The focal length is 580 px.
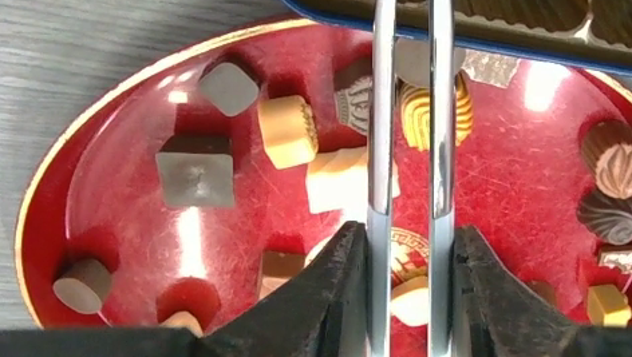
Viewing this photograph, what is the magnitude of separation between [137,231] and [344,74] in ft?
0.425

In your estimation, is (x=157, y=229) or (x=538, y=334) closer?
(x=538, y=334)

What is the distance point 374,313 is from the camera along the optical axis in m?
0.127

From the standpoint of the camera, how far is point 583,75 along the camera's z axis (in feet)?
0.685

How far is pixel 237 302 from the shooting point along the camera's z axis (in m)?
0.311

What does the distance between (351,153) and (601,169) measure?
0.104 metres

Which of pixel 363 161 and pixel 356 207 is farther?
pixel 356 207

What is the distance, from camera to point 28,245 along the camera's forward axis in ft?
0.831

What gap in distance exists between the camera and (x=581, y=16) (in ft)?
0.489

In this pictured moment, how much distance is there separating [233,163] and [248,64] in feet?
0.161

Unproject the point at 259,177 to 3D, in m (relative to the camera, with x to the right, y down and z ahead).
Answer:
(-0.023, -0.001, 0.253)

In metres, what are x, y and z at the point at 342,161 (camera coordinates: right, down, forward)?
(0.011, -0.007, 0.229)

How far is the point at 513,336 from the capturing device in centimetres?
7.3

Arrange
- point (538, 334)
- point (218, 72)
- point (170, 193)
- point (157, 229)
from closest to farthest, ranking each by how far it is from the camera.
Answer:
point (538, 334) < point (218, 72) < point (170, 193) < point (157, 229)

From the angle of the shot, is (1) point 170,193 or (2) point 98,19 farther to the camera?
(1) point 170,193

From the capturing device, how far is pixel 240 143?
0.241 metres

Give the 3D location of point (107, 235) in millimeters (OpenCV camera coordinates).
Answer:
(-92, 26, 281)

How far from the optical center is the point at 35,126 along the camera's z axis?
0.800 feet

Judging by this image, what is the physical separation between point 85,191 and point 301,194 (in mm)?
91

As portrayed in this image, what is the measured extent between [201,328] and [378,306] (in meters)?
0.219

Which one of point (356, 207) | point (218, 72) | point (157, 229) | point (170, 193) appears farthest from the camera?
point (157, 229)

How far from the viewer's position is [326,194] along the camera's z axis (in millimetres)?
230

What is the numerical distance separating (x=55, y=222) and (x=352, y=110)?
141mm
